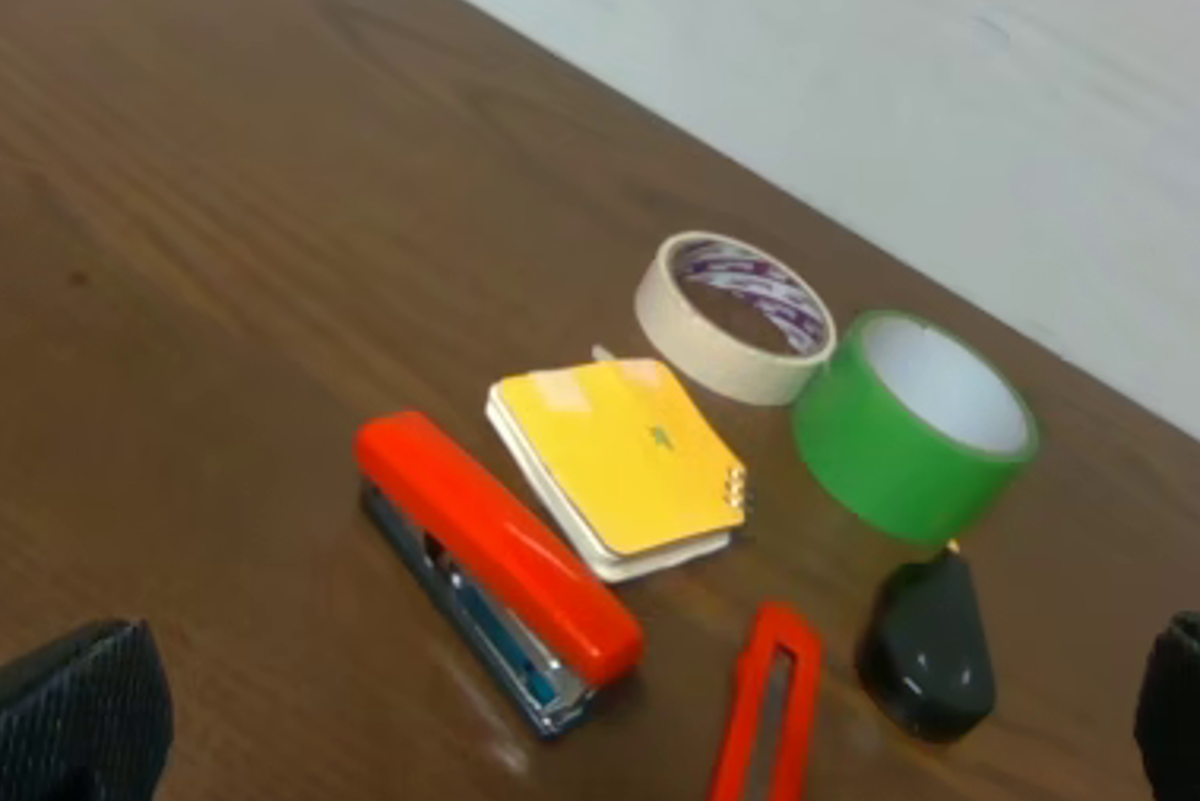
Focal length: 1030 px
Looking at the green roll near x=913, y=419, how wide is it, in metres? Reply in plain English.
The physical width of the green roll near x=913, y=419 comes out to 0.081 metres.
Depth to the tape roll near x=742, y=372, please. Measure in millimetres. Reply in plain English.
From the viewpoint of this photo, the tape roll near x=742, y=372 is 427 millimetres away.
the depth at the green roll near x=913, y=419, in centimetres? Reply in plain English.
The estimated depth of the green roll near x=913, y=419 from the camera is 38.3 centimetres.
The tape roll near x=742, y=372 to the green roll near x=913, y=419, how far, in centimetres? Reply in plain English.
The Euclidean distance from the tape roll near x=742, y=372 to the green roll near x=913, y=419 measures 7.5 centimetres.
